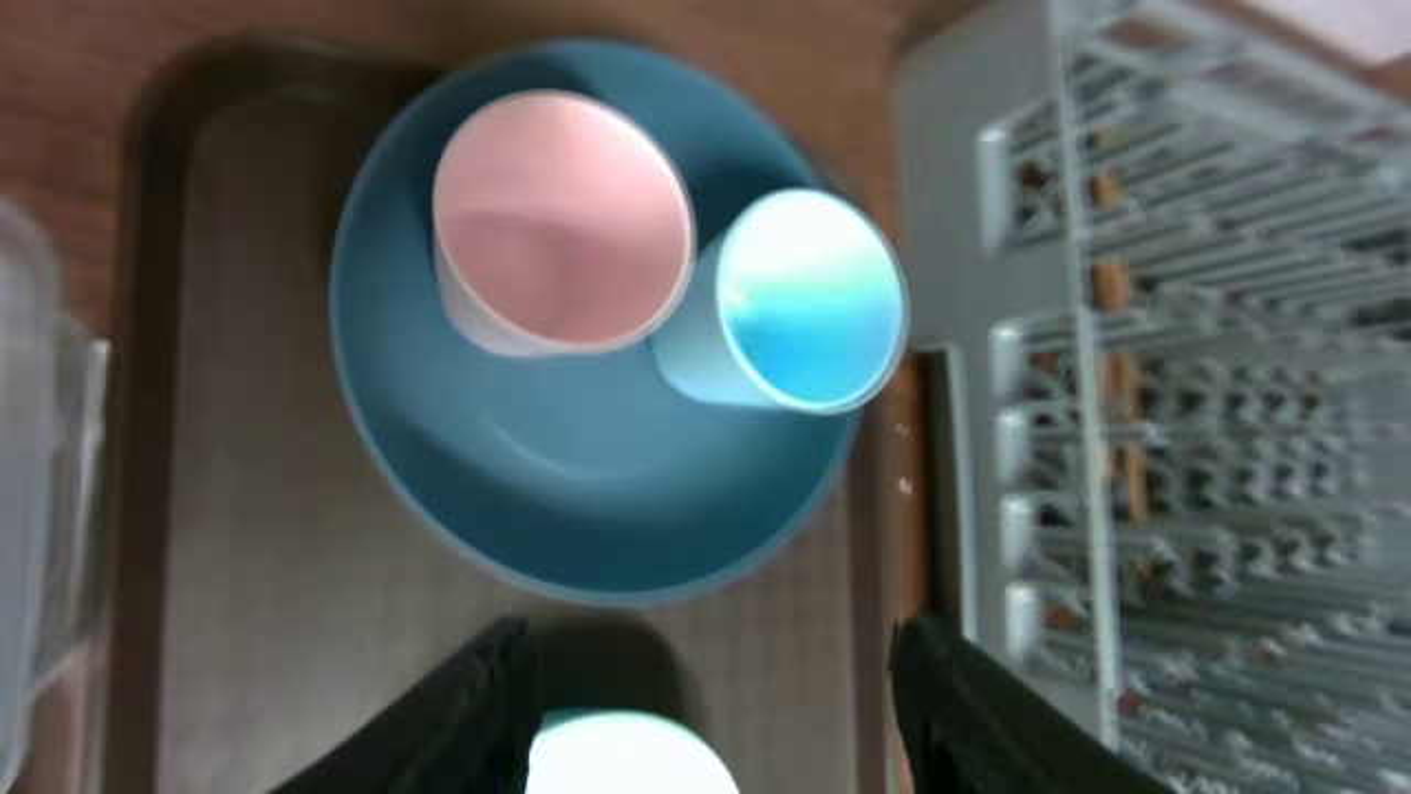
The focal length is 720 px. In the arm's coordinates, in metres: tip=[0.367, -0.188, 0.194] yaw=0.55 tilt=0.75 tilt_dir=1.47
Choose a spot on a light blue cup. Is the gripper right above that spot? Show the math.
Light blue cup: at (781, 338)
Going straight down, the gripper lands at: (474, 555)
Error right in the picture ≈ 0.120 m
Error up in the picture ≈ 0.083 m
Picture right, in the arm's axes = (cos(yaw), sin(yaw)) = (cos(0.55), sin(0.55)) = (0.853, 0.523)
Picture up, in the arm's axes = (-sin(yaw), cos(yaw)) = (-0.523, 0.853)
Move = error right * picture right + error up * picture up = 0.120 * (0.853, 0.523) + 0.083 * (-0.523, 0.853) = (0.059, 0.134) m
Target = tip + move = (0.367, -0.188) + (0.059, 0.134) = (0.426, -0.054) m
Length of the move = sqrt(0.059^2 + 0.134^2) = 0.146 m
Lined up (within 0.02 m)? 0.146 >= 0.02, so no
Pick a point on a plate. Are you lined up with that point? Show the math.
Plate: at (614, 488)
Going straight down, the gripper lands at: (474, 555)
Error right in the picture ≈ 0.063 m
Error up in the picture ≈ 0.020 m
Picture right, in the arm's axes = (cos(yaw), sin(yaw)) = (cos(0.55), sin(0.55)) = (0.853, 0.523)
Picture up, in the arm's axes = (-sin(yaw), cos(yaw)) = (-0.523, 0.853)
Move = error right * picture right + error up * picture up = 0.063 * (0.853, 0.523) + 0.020 * (-0.523, 0.853) = (0.043, 0.050) m
Target = tip + move = (0.367, -0.188) + (0.043, 0.050) = (0.410, -0.138) m
Length of the move = sqrt(0.043^2 + 0.050^2) = 0.066 m
Lined up (within 0.02 m)? 0.066 >= 0.02, so no
